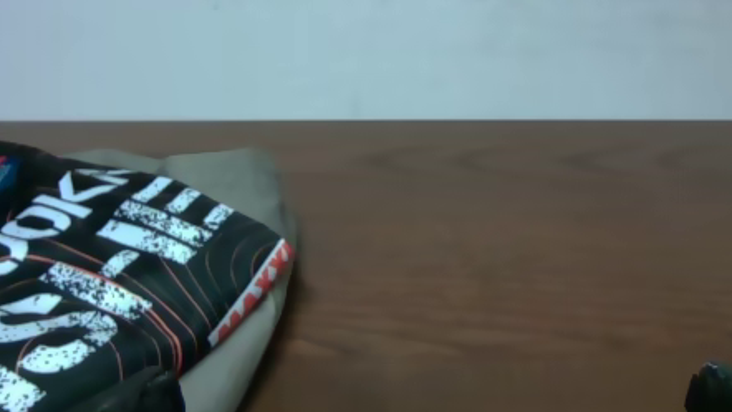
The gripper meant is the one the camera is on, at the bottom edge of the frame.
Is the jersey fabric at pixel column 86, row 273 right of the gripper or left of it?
It's left for the jersey fabric at pixel column 86, row 273.
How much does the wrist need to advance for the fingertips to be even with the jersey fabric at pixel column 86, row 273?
14.0 centimetres.
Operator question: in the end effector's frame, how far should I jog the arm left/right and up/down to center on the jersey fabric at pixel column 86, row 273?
It's 16.5 centimetres to the left and 6.9 centimetres down.
